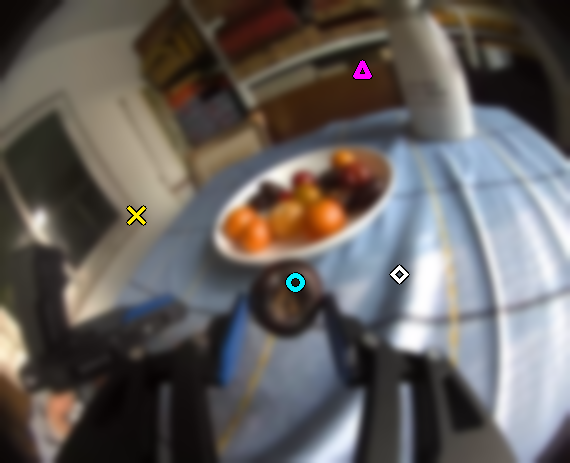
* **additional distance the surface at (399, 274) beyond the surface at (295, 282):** 5.1 cm
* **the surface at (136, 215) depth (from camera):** 118.0 cm
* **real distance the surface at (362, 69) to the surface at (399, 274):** 113.1 cm
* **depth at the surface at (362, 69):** 80.0 cm
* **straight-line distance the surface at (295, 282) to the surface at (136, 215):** 145.9 cm
